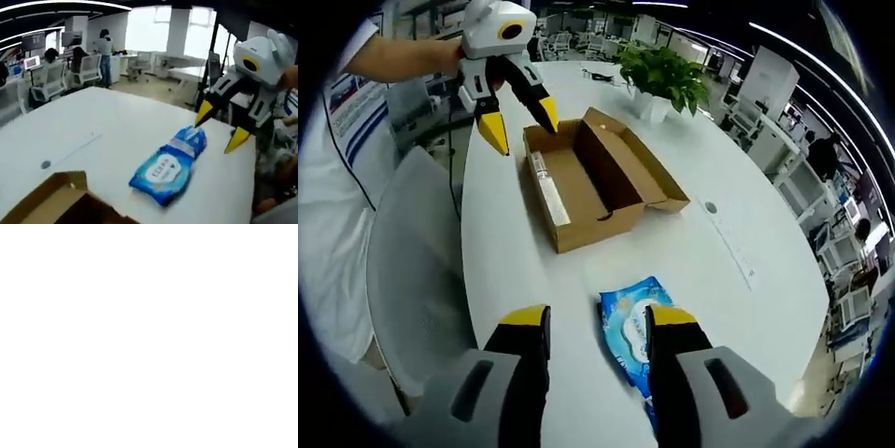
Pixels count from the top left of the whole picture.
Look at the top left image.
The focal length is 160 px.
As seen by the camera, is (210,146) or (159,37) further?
(159,37)

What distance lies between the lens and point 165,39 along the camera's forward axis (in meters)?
4.599

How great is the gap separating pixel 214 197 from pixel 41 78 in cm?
257.7

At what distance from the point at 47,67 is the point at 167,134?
2.179 metres

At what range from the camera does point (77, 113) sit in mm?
767

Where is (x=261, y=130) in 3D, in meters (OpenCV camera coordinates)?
(1.104, 0.110, 1.292)

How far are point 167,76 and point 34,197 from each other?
4799 mm

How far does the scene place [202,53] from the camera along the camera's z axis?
4.302 m

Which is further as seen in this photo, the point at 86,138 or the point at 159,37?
the point at 159,37

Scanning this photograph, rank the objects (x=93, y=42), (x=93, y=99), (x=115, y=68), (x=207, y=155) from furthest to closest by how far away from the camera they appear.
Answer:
(x=93, y=42) → (x=115, y=68) → (x=93, y=99) → (x=207, y=155)

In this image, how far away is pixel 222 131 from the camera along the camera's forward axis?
2.244 feet

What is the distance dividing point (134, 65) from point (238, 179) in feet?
15.117

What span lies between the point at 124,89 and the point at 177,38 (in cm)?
236.2

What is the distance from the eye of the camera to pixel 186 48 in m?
4.443

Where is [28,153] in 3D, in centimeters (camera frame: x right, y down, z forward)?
(-46.5, 11.8, 46.7)

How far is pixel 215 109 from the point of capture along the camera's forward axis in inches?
9.60

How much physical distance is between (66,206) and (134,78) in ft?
15.380

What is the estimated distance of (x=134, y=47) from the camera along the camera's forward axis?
5058 millimetres

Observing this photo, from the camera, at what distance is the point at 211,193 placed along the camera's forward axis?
1.180 ft

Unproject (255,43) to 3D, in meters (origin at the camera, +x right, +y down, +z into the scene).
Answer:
(0.138, -0.106, 0.170)

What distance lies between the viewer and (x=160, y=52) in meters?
4.731

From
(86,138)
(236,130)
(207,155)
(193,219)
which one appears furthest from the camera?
(86,138)

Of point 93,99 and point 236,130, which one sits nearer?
point 236,130
